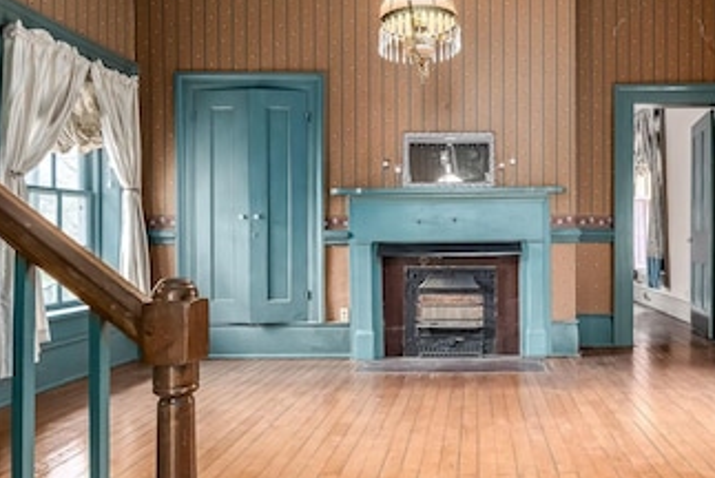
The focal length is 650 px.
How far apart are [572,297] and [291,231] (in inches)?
93.0

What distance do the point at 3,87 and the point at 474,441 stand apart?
3408mm

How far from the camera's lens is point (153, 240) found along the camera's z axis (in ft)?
19.0

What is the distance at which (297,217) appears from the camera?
5539 millimetres

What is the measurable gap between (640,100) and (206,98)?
371 centimetres

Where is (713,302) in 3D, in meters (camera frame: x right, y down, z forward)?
(3.27, 0.58, 5.47)

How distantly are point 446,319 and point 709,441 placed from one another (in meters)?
2.52

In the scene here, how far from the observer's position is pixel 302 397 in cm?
420

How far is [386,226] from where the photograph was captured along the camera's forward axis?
16.8ft

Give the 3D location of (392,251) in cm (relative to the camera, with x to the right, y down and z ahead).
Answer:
(31, 10, 520)

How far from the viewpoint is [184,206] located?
5.69 m

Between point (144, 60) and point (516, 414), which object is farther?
point (144, 60)

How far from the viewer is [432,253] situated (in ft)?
16.8

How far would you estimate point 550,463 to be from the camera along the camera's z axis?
2.69 metres

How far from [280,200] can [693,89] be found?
12.1ft

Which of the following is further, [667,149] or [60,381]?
[667,149]

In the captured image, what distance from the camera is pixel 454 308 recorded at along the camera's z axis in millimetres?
5121

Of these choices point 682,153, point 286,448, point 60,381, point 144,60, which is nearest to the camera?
point 286,448

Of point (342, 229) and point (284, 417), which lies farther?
point (342, 229)

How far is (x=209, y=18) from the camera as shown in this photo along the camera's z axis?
5750mm

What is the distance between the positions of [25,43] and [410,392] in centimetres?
314

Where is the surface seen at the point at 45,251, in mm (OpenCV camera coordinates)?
(-504, 21, 1224)

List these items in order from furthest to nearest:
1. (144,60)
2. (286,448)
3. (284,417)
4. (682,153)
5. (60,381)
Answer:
1. (682,153)
2. (144,60)
3. (60,381)
4. (284,417)
5. (286,448)
